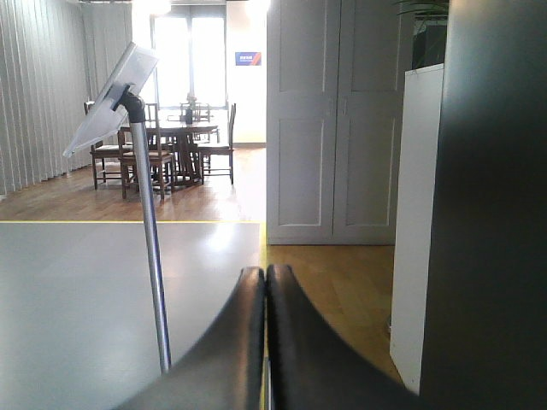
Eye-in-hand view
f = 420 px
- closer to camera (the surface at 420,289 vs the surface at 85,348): The surface at 420,289.
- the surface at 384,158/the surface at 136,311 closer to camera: The surface at 136,311.
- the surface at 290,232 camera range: 2.7 m.
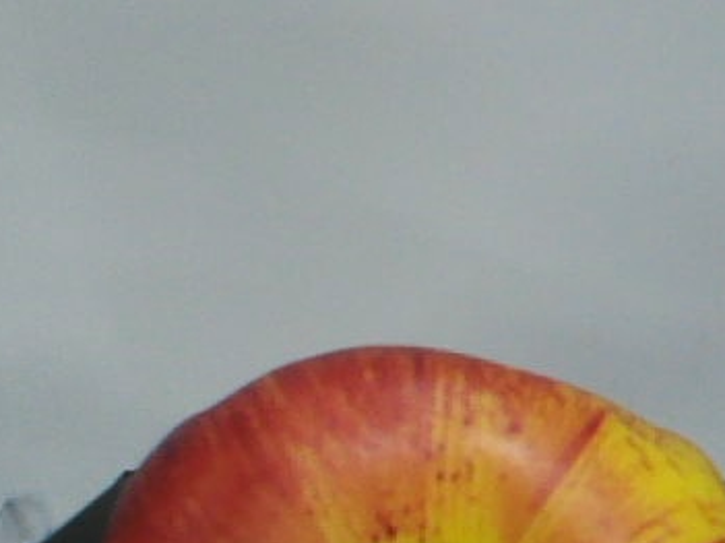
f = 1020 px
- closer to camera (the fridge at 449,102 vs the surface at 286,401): The surface at 286,401.
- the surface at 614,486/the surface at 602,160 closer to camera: The surface at 614,486.
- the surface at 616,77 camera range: 0.2 m.
